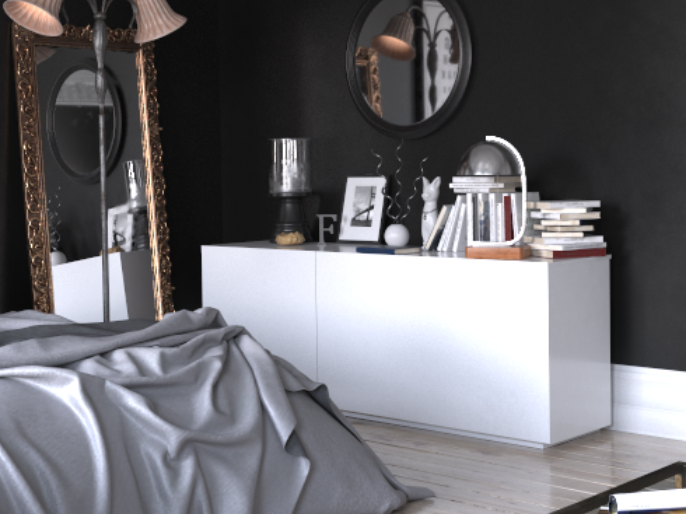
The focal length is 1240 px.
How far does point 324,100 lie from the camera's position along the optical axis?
24.5ft

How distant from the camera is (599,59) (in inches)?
243

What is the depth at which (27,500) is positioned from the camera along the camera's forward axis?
3.71 meters

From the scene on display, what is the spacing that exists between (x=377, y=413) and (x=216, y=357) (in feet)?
6.80

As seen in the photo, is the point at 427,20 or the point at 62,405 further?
the point at 427,20

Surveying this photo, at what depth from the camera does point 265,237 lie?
25.9 feet

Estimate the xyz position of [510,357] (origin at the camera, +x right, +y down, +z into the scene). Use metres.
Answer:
(0.79, 0.47, 5.88)

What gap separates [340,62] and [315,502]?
3.45 meters

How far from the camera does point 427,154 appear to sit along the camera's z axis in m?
6.96

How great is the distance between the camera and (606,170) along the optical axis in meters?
6.20

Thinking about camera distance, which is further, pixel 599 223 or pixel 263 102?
pixel 263 102

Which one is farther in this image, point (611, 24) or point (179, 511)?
point (611, 24)

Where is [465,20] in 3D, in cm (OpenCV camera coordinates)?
(66, -128, 668)

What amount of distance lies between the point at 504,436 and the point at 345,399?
102 cm

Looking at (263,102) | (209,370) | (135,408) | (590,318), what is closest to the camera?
(135,408)

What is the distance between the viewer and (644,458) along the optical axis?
18.5 ft

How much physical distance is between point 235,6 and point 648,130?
3057 mm

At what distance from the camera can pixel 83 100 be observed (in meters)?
7.21

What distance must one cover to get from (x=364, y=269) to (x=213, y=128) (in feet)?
6.77

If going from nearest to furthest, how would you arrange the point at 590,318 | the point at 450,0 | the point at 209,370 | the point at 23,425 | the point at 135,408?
1. the point at 23,425
2. the point at 135,408
3. the point at 209,370
4. the point at 590,318
5. the point at 450,0

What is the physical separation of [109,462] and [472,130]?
3.35 meters

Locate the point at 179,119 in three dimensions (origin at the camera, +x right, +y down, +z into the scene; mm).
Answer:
(-1034, -871, 7841)

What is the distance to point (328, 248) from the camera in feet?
22.6
